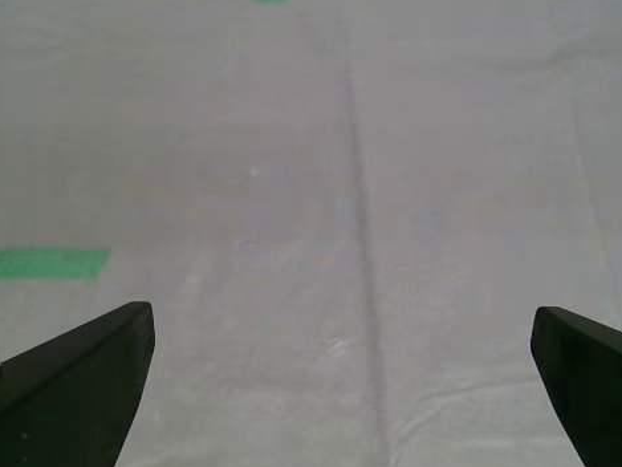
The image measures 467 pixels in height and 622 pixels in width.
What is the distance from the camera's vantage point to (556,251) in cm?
34.1

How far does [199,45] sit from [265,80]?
5.4cm

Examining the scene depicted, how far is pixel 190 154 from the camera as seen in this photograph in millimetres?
332

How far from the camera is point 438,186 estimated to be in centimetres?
35.1

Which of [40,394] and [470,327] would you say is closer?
[40,394]

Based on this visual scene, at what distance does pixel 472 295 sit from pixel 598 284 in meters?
0.09

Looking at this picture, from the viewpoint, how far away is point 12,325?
28.5cm

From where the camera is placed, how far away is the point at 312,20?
1.256ft

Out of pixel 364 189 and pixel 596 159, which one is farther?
pixel 596 159

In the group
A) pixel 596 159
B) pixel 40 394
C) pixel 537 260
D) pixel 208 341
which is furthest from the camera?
pixel 596 159

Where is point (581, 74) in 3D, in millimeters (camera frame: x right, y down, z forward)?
(215, -126, 406)

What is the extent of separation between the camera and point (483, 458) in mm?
292

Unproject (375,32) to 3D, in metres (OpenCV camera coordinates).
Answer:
(0.050, -0.153, 0.390)

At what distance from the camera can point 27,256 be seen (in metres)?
0.30

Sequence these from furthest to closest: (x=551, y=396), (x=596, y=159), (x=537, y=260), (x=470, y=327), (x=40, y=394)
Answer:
1. (x=596, y=159)
2. (x=537, y=260)
3. (x=470, y=327)
4. (x=551, y=396)
5. (x=40, y=394)

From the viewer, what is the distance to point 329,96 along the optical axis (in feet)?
1.19

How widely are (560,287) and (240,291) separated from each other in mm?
205

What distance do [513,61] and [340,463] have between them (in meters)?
0.32

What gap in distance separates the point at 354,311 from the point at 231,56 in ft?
0.65

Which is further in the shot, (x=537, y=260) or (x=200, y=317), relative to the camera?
(x=537, y=260)

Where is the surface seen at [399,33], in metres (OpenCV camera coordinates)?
(0.068, -0.154, 0.394)

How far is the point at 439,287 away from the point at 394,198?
65 mm

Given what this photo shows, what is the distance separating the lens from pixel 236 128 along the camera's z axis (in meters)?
0.34
